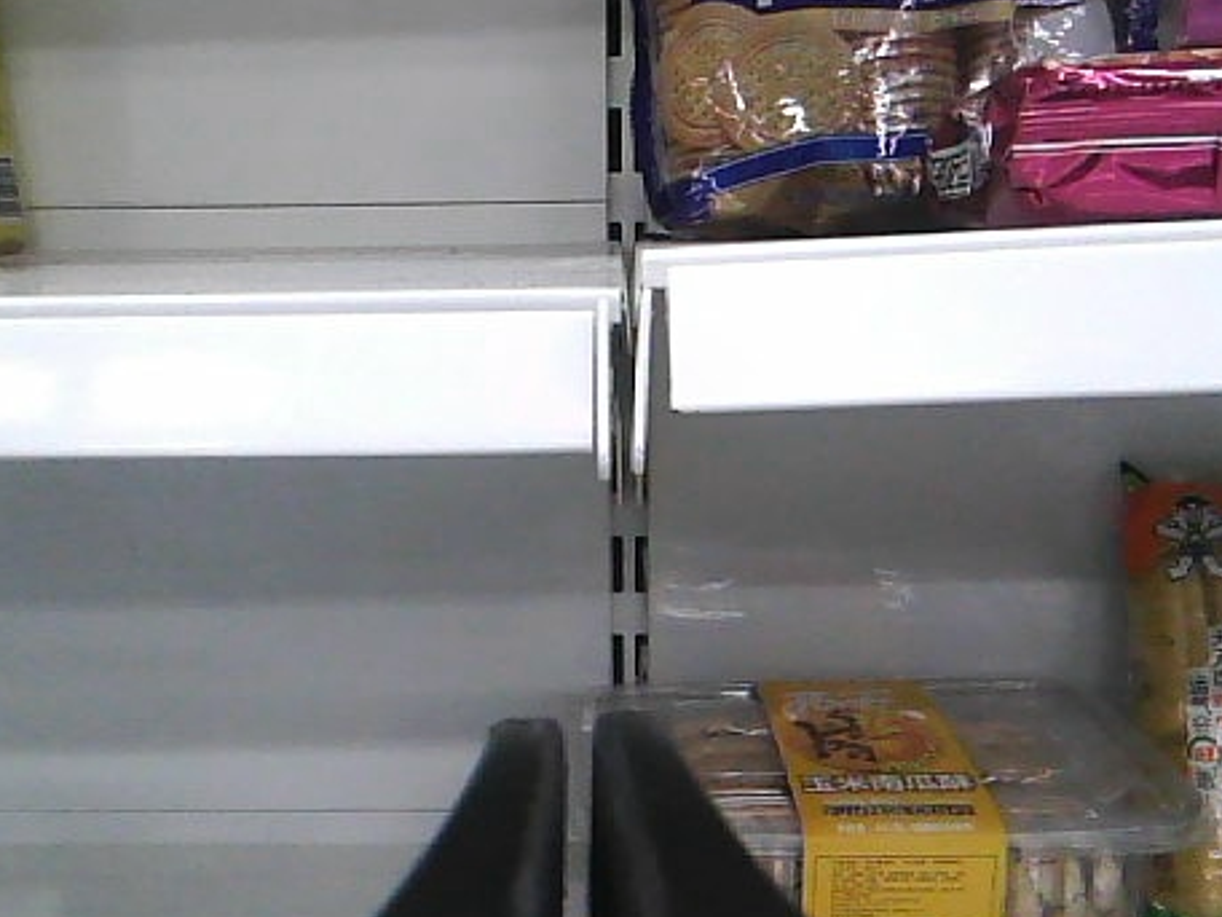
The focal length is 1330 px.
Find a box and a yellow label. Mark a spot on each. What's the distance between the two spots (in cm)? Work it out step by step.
Box: pixel (1086, 795), depth ≈ 49.8 cm
Yellow label: pixel (896, 808), depth ≈ 48.1 cm
Offset in the image plane ≈ 7.4 cm
Depth offset = 49.8 - 48.1 = 1.7 cm
Distance = sqrt(offset in the image plane^2 + depth offset^2) = sqrt(7.4^2 + 1.7^2) = 7.6 cm
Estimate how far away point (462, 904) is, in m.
0.085
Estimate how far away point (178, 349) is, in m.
0.264
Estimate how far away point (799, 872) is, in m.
0.475
